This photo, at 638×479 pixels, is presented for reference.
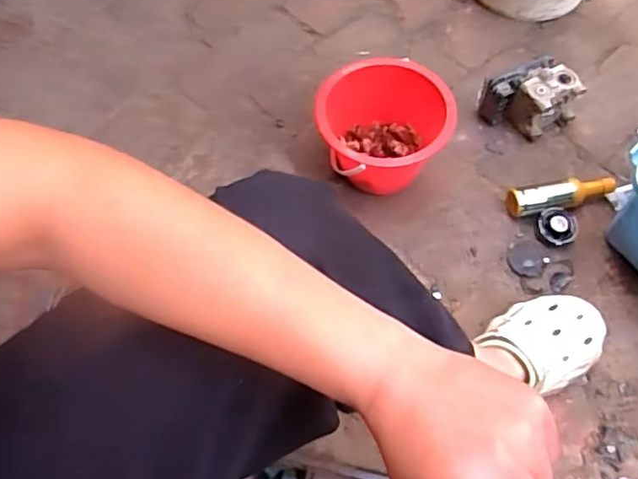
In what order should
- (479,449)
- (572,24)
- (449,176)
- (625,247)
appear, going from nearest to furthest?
(479,449) < (625,247) < (449,176) < (572,24)

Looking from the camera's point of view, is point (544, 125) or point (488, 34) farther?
point (488, 34)

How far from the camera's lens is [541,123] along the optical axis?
907 millimetres

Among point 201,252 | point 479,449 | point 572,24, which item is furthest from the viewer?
point 572,24

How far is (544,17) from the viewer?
1.011 meters

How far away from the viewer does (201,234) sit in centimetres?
32.1

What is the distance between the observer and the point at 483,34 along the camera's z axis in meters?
1.019

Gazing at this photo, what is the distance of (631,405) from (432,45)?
0.621 metres

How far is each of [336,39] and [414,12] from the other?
147 mm

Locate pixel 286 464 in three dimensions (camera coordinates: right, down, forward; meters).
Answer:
(-0.038, 0.261, 0.724)

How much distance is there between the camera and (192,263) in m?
0.316

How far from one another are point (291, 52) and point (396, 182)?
311mm

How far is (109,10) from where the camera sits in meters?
1.110

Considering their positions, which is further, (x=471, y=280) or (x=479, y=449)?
(x=471, y=280)

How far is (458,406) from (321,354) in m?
0.073

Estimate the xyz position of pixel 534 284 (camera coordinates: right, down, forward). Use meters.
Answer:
(0.289, 0.060, 0.823)

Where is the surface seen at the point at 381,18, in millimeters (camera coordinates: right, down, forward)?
(110, -391, 1056)

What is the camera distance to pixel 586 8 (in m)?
1.022

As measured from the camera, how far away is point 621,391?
76.4 centimetres

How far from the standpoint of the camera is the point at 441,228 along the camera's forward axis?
0.863m

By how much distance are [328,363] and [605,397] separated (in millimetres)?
572

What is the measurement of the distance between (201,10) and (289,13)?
0.534ft

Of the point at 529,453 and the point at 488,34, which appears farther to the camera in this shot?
the point at 488,34
